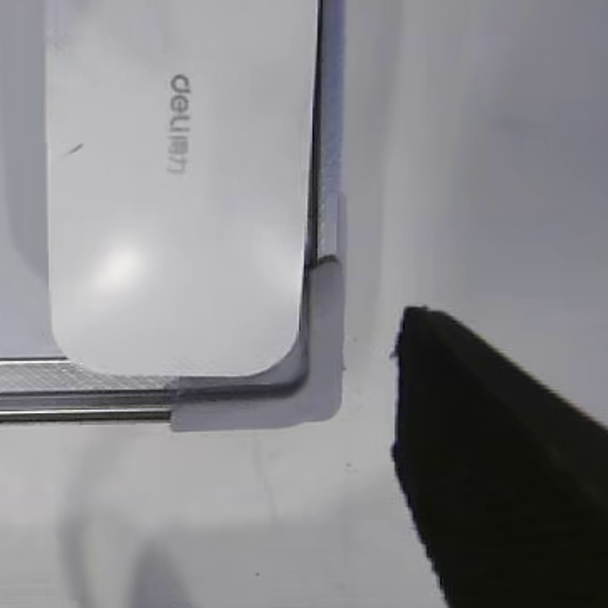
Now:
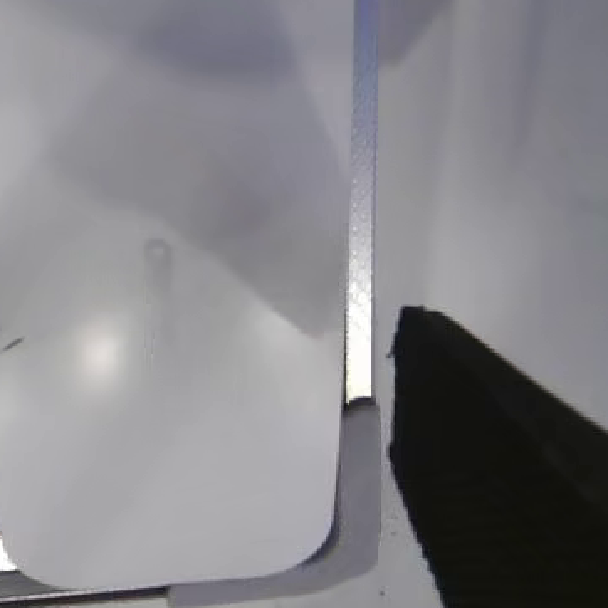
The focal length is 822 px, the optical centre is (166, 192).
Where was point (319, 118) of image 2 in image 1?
[294, 3]
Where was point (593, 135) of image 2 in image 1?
[508, 68]
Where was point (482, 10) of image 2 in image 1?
out of view
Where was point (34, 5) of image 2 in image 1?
out of view
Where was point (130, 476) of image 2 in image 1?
[147, 270]
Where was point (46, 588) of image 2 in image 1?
[73, 410]
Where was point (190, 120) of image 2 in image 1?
out of view
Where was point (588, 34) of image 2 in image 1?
out of view
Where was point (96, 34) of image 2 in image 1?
out of view
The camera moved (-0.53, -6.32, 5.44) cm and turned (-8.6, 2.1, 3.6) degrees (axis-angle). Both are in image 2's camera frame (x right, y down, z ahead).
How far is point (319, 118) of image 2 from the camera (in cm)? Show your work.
Match in image 1: (294, 3)
Lens distortion: small
With the camera's turn undone = (294, 3) rotated by (8.6, -2.1, -3.6) degrees = (252, -138)
Shift in y = -138 - 118 = -256 px
Pixels from centre = -138 - 192 = -330 px
Depth = (focal length × move down - pixels from centre × move ahead) / shift = (822 × (-6.32) - (-330) × 5.44) / (-256) = (-5195.04 - (-1795.2)) / (-256) = -3399.84 / (-256) = 13.3 cm
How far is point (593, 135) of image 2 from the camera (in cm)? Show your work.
Match in image 1: (508, 68)
Lens distortion: small
With the camera's turn undone = (508, 68) rotated by (8.6, -2.1, -3.6) degrees = (472, -80)
Shift in y = -80 - 135 = -215 px
Pixels from centre = -80 - 192 = -272 px
Depth = (focal length × move down - pixels from centre × move ahead) / shift = (822 × (-6.32) - (-272) × 5.44) / (-215) = (-5195.04 - (-1479.68)) / (-215) = -3715.36 / (-215) = 17.3 cm
